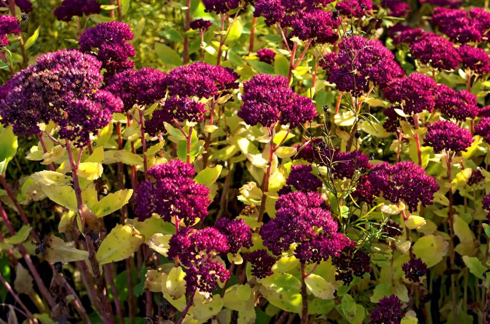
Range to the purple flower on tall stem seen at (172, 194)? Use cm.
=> Approximately 82.2 centimeters.
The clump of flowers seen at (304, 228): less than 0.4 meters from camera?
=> No.
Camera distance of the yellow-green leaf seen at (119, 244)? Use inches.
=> Approximately 37.0 inches.
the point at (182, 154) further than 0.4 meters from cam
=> Yes.
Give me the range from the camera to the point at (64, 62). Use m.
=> Approximately 0.855 meters.
